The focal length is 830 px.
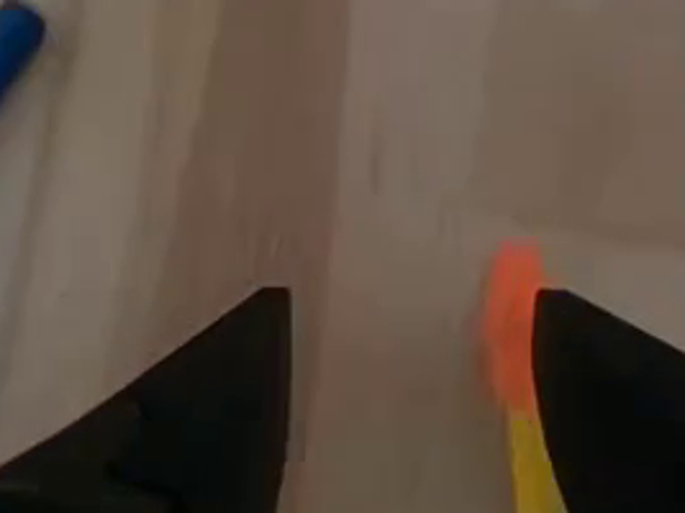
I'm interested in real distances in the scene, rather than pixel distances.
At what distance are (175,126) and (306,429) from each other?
0.172 feet

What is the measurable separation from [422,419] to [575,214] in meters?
0.041

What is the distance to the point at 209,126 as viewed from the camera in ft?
0.442

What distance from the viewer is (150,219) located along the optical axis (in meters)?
0.133

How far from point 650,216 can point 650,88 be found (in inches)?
0.86

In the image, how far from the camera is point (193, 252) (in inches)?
5.23

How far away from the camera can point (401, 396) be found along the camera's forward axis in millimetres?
131

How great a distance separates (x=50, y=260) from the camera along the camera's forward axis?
5.21 inches

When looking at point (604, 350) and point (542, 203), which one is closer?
point (604, 350)

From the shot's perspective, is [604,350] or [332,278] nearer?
[604,350]

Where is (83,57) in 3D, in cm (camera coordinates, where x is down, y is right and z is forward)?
(-3.3, -4.3, 13.5)

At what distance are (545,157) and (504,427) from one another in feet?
0.143

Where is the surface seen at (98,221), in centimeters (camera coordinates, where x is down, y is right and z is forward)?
(-0.6, -3.9, 13.3)

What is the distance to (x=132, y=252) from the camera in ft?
0.435

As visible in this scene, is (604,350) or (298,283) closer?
(604,350)

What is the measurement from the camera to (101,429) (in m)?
0.069

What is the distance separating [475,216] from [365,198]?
0.018 meters

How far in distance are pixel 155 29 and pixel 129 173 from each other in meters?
0.025

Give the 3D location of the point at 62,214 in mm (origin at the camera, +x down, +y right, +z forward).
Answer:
(-7, -45, 133)

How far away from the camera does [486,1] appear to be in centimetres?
13.8

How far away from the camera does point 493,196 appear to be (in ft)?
0.442
